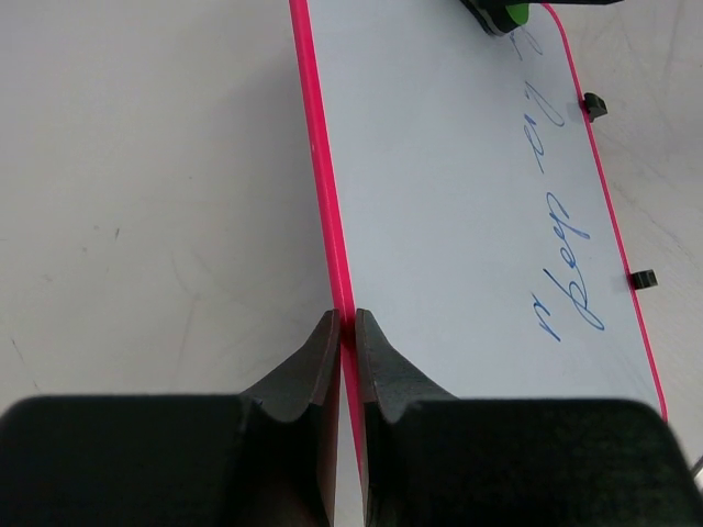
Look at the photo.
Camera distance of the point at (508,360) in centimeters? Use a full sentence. The point at (508,360) lies at roughly 21.7 cm from the camera.
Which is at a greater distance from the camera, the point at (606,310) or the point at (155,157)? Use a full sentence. Of the point at (606,310) and the point at (155,157), the one with the larger depth is the point at (155,157).
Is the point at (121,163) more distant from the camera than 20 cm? Yes
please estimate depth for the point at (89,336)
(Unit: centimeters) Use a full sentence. From where the picture was taken, the point at (89,336) is about 33.4 cm away.
